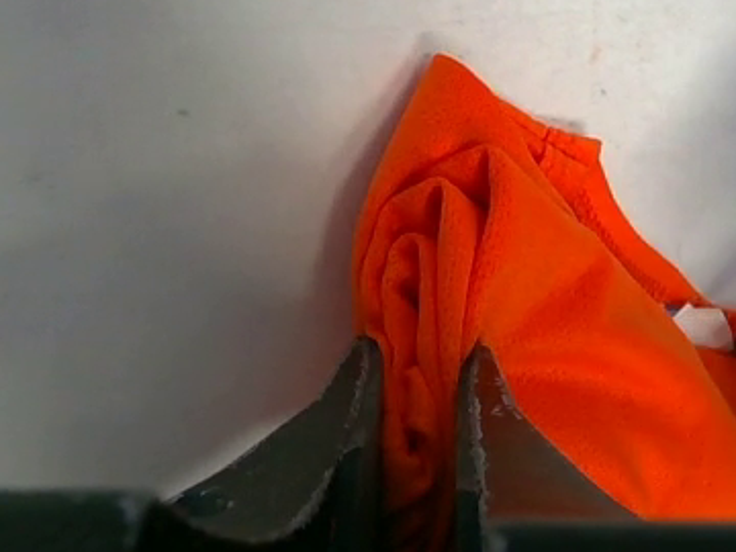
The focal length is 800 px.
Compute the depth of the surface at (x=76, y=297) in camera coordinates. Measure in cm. 13.7 centimeters
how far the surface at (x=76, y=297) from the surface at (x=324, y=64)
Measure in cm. 6.0 centimeters
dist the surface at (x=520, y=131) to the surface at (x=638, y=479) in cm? 8.5 centimeters
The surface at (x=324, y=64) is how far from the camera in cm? 15.1 centimeters
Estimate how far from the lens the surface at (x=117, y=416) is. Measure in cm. 14.7 centimeters
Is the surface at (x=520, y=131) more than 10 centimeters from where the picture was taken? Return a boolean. True
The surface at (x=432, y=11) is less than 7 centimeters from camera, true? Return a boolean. False
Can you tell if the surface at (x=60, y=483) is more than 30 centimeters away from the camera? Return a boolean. False
